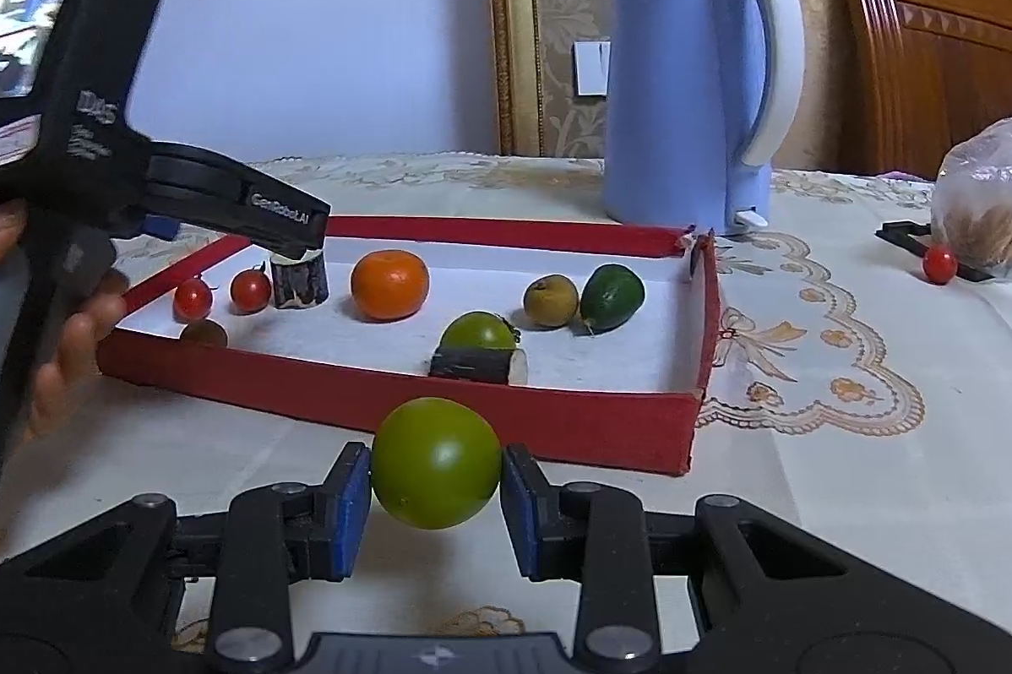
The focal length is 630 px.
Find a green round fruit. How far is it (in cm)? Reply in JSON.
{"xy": [437, 463], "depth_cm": 13.2}
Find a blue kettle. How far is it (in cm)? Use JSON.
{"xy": [695, 81], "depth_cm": 42.3}
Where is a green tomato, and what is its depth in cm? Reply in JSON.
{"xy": [481, 333], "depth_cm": 27.6}
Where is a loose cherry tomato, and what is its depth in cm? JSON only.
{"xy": [940, 264], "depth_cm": 33.9}
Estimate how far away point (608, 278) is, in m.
0.32
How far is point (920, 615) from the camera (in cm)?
4.9
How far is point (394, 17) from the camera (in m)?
1.04
